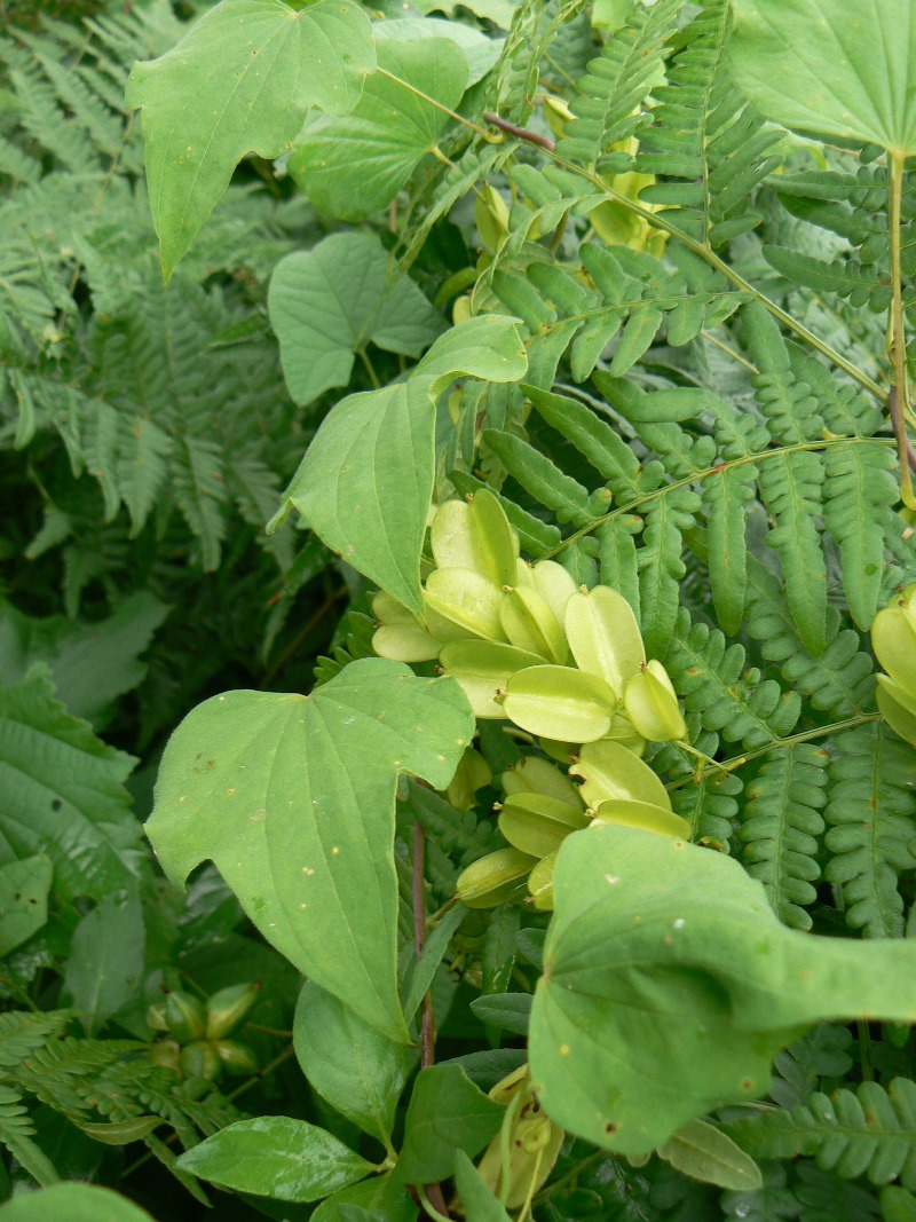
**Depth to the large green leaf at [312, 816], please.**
The large green leaf at [312, 816] sits about 271 mm away.

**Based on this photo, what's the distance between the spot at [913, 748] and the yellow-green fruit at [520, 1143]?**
My estimate is 106 mm.

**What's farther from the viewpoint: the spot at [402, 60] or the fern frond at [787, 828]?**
That would be the spot at [402, 60].

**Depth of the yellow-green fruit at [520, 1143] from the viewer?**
Roughly 272 mm from the viewpoint.

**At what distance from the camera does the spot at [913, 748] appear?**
Roughly 282 mm from the viewpoint.

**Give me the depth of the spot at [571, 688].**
Roughly 288 mm.

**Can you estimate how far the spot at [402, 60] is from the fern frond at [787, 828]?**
approx 219 mm

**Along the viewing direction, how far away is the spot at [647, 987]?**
232 mm, roughly.

